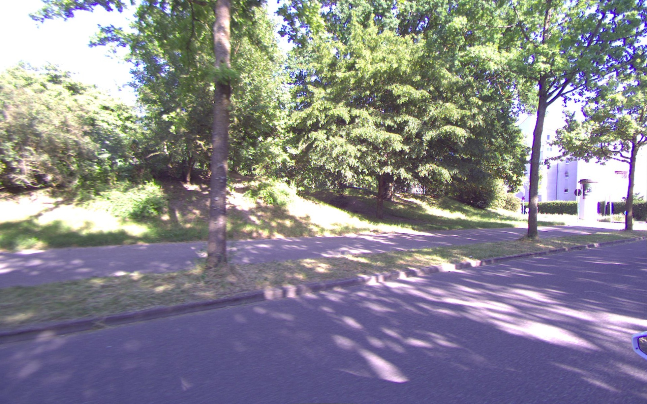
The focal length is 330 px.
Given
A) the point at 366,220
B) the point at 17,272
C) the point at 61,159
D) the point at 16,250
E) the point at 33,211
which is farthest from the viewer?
the point at 366,220

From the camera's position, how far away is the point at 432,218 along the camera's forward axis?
20.9m

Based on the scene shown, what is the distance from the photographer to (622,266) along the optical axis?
8537 millimetres

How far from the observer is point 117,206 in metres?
10.9

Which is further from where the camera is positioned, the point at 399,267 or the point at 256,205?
the point at 256,205

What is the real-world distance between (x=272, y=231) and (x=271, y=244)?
205 centimetres

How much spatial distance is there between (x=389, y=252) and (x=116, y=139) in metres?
11.2

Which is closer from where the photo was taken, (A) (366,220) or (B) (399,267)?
(B) (399,267)

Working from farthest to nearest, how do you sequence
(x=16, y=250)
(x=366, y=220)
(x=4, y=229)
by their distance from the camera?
(x=366, y=220)
(x=4, y=229)
(x=16, y=250)

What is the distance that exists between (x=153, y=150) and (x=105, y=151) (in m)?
1.58

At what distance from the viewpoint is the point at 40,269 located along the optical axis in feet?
20.2

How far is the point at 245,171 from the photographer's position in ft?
59.1

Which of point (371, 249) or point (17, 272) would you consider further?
point (371, 249)

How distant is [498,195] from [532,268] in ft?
94.5

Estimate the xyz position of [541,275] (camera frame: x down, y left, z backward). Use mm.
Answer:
(1517, -4804, -7396)

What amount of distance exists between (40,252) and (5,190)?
228 inches

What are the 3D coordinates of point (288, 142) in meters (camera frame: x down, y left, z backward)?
(-2.74, 1.69, -15.23)

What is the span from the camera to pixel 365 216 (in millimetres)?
17760

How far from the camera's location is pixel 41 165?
34.5ft

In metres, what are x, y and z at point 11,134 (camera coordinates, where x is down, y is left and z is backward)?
(-1.88, 8.80, -9.29)

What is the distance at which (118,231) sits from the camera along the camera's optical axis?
386 inches

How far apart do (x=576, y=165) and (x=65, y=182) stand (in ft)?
245

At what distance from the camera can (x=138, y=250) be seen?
819cm
